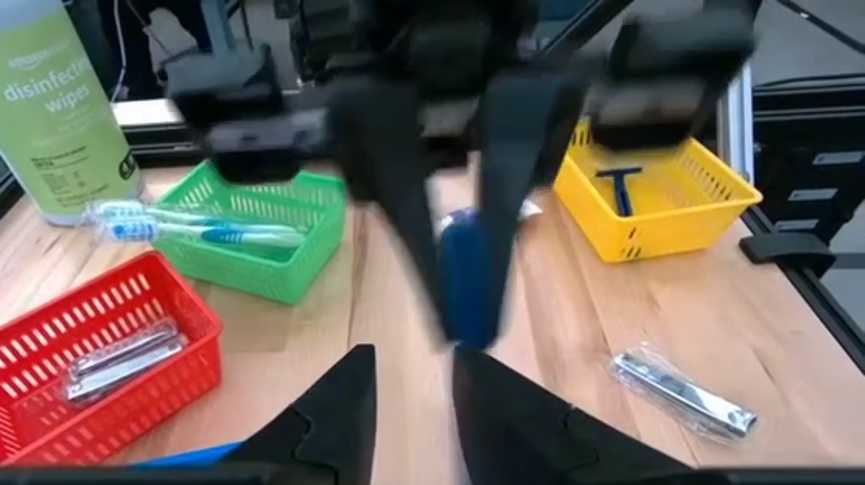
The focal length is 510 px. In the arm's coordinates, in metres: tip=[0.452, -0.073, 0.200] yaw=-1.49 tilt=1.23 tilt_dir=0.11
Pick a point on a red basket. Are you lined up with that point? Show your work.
Red basket: at (16, 425)
Going straight down, the gripper lands: below the picture
Offset right in the picture ≈ -0.263 m
Offset up in the picture ≈ 0.125 m
Picture right, in the arm's axes = (cos(yaw), sin(yaw)) = (cos(-1.49), sin(-1.49)) = (0.081, -0.997)
Picture up, in the arm's axes = (-sin(yaw), cos(yaw)) = (0.997, 0.081)
Move = offset right · picture right + offset up · picture up = -0.263 · (0.081, -0.997) + 0.125 · (0.997, 0.081) = (0.103, 0.272) m
Goal = tip + move = (0.452, -0.073) + (0.103, 0.272) = (0.555, 0.199) m
Length of the move = √(0.103² + 0.272²) = 0.291 m
Lined up (within 0.02 m)? 0.291 ≥ 0.02, so no
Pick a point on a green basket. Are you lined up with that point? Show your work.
Green basket: at (271, 272)
Going straight down, the gripper lands: below the picture
Offset right in the picture ≈ -0.096 m
Offset up in the picture ≈ 0.220 m
Picture right, in the arm's axes = (cos(yaw), sin(yaw)) = (cos(-1.49), sin(-1.49)) = (0.081, -0.997)
Picture up, in the arm's axes = (-sin(yaw), cos(yaw)) = (0.997, 0.081)
Move = offset right · picture right + offset up · picture up = -0.096 · (0.081, -0.997) + 0.220 · (0.997, 0.081) = (0.212, 0.114) m
Goal = tip + move = (0.452, -0.073) + (0.212, 0.114) = (0.664, 0.041) m
Length of the move = √(0.212² + 0.114²) = 0.241 m
Lined up (within 0.02 m)? 0.241 ≥ 0.02, so no
